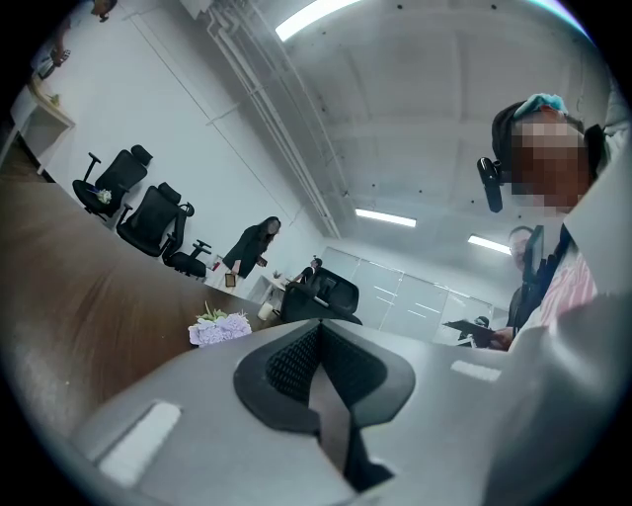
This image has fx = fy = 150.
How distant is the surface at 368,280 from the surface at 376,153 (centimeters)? 274.3
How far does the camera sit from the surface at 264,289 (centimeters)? 307.8
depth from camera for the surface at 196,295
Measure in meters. 0.442
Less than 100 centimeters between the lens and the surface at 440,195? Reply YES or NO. NO
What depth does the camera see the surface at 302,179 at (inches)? 108.8
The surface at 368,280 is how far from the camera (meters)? 3.342
